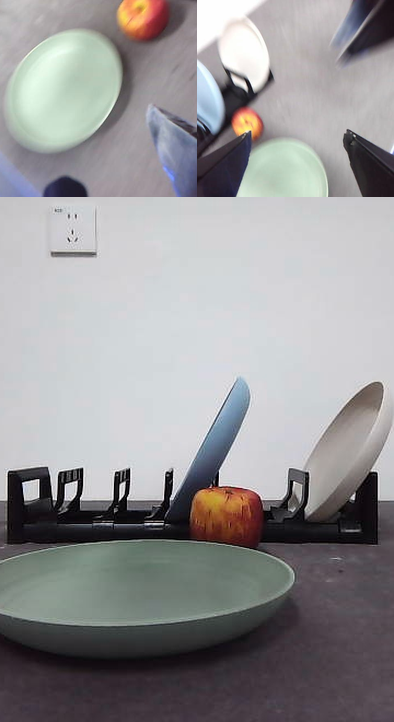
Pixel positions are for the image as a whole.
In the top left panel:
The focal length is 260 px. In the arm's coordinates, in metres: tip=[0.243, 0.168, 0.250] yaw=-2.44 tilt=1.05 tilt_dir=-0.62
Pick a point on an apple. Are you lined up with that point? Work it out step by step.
Apple: pixel (143, 13)
Spot straight below the gripper: (134, 191)
Gap right in the picture ≈ 0.059 m
Gap up in the picture ≈ 0.214 m
Picture right, in the arm's axes = (cos(yaw), sin(yaw)) = (cos(-2.44), sin(-2.44)) = (-0.764, -0.645)
Picture up, in the arm's axes = (-sin(yaw), cos(yaw)) = (0.645, -0.764)
Move = gap right × picture right + gap up × picture up = 0.059 × (-0.764, -0.645) + 0.214 × (0.645, -0.764) = (0.093, -0.202) m
Goal = tip + move = (0.243, 0.168) + (0.093, -0.202) = (0.336, -0.034) m
Length of the move = √(0.093² + (-0.202)²) = 0.222 m
Lined up (within 0.02 m)? 0.222 ≥ 0.02, so no
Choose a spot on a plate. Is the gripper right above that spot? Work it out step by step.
Plate: pixel (65, 88)
Spot straight below the gripper: (134, 191)
Gap right in the picture ≈ -0.088 m
Gap up in the picture ≈ 0.158 m
Picture right, in the arm's axes = (cos(yaw), sin(yaw)) = (cos(-2.44), sin(-2.44)) = (-0.764, -0.645)
Picture up, in the arm's axes = (-sin(yaw), cos(yaw)) = (0.645, -0.764)
Move = gap right × picture right + gap up × picture up = -0.088 × (-0.764, -0.645) + 0.158 × (0.645, -0.764) = (0.169, -0.064) m
Goal = tip + move = (0.243, 0.168) + (0.169, -0.064) = (0.412, 0.104) m
Length of the move = √(0.169² + (-0.064)²) = 0.181 m
Lined up (within 0.02 m)? 0.181 ≥ 0.02, so no
